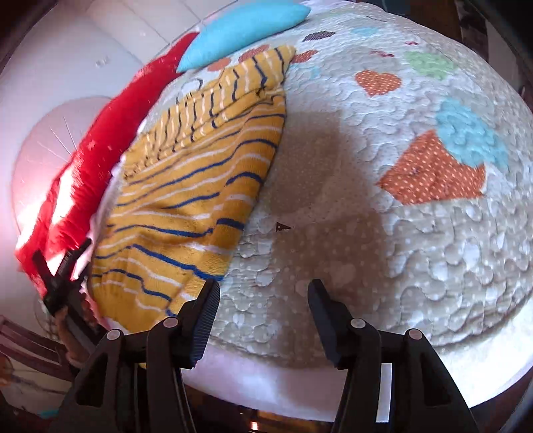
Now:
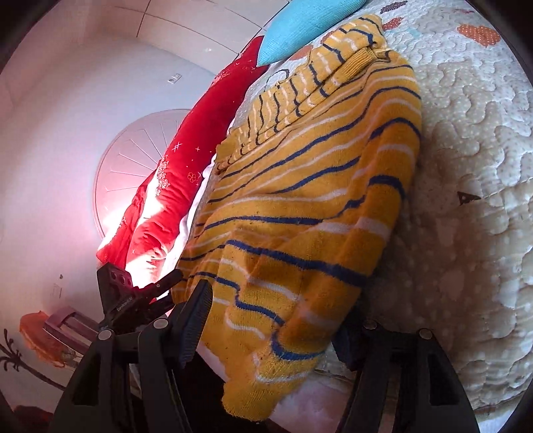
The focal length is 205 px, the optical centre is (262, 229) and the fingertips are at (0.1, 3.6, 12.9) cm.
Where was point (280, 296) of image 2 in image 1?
[168, 284]
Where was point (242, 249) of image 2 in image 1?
[143, 252]
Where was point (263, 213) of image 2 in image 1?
[157, 224]
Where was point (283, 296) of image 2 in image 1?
[170, 284]
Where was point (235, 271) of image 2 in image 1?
[139, 268]
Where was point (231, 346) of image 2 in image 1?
[144, 322]
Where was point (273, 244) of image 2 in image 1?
[163, 249]
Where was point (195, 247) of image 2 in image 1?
[107, 247]
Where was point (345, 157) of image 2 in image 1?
[212, 189]
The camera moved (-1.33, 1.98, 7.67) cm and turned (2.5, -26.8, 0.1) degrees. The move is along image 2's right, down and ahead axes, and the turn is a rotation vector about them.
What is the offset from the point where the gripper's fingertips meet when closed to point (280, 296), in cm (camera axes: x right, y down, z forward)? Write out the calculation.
Same point in image 1: (168, 284)
Lens distortion: too large to triangulate
Depth ≈ 12.2 cm
Right of the camera ≈ 1.1 cm
Down from the camera ≈ 4.2 cm
From the fingertips = (right, down, depth) − fingertips = (1.1, 4.2, 12.2) − (0.1, 3.6, 12.9) = (1.0, 0.6, -0.7) cm
If I closed now, would that point be between the fingertips? yes
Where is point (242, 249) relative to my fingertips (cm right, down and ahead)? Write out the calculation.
Same point in image 1: (143, 252)
Lens distortion: too large to triangulate
Depth ≈ 17.5 cm
Right of the camera = (x − centre x) × depth / focal length = (242 − 262) × 17.5 / 205 = -1.7 cm
Down from the camera = (y − centre y) × depth / focal length = (249 − 229) × 17.5 / 205 = 1.7 cm
From the fingertips = (right, down, depth) − fingertips = (-1.7, 1.7, 17.5) − (0.1, 3.6, 12.9) = (-1.8, -1.9, 4.6) cm
If I closed now, would that point be between the fingertips? no
